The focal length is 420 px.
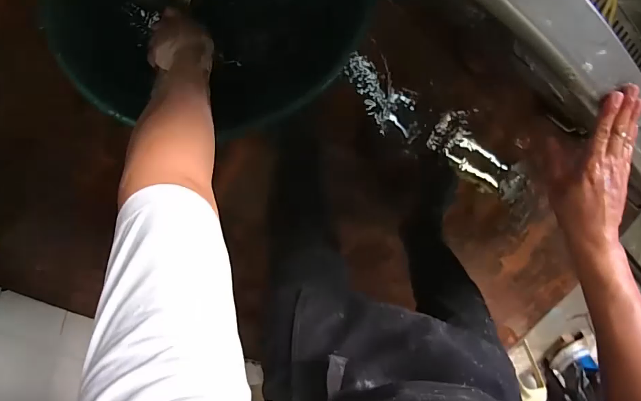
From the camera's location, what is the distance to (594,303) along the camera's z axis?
357mm

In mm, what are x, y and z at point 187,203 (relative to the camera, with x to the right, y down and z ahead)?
(-107, 1, 330)

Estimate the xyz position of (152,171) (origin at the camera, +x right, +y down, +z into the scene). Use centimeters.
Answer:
(-14.8, -2.7, 35.1)

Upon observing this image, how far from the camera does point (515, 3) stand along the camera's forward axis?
289 mm

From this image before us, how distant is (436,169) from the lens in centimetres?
135.8

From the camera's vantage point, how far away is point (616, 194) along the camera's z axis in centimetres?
36.3

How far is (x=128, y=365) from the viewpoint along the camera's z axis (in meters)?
0.198

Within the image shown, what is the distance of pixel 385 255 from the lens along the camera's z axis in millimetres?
1452

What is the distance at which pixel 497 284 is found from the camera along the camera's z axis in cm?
183.4

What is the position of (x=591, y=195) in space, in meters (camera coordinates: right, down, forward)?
(0.272, -0.008, 0.363)

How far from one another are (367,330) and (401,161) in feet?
3.232

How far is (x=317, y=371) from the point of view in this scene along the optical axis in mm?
556

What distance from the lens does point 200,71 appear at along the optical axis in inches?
18.85
